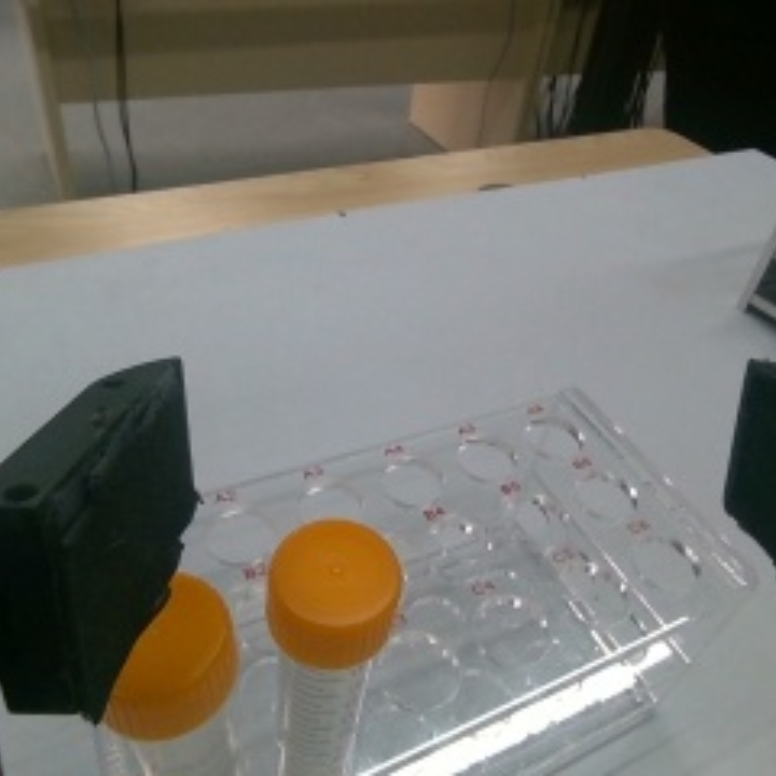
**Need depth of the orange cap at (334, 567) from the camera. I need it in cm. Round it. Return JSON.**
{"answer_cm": 11}

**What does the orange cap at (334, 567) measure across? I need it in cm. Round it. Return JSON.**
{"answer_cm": 2}

